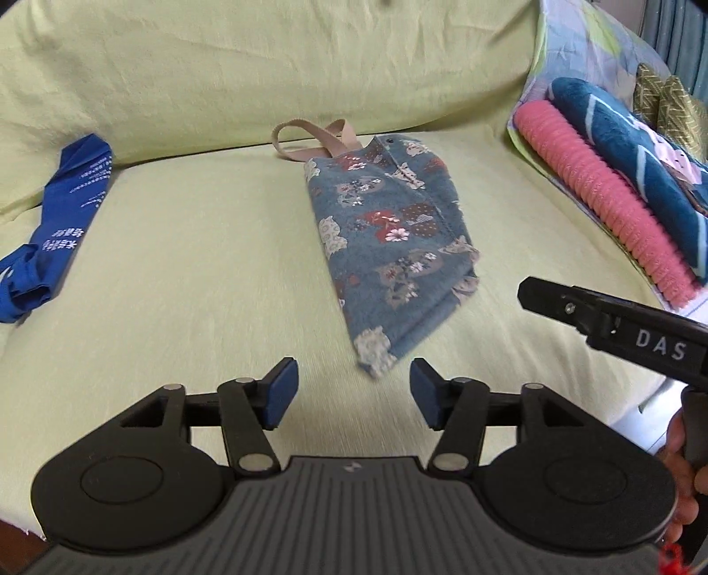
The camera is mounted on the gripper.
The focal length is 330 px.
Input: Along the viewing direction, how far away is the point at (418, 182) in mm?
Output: 368 mm
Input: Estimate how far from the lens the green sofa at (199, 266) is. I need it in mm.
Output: 329 mm
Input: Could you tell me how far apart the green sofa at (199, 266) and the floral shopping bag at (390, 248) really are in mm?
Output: 201 mm
